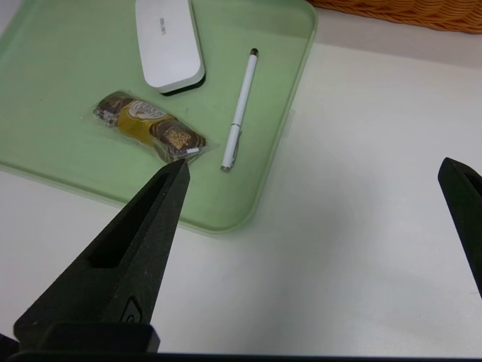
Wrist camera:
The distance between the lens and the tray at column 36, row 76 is 38.5 centimetres.
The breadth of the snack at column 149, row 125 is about 3.8 centimetres.
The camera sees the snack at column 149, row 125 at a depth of 29.8 centimetres.
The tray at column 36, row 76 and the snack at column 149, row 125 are 20.7 centimetres apart.
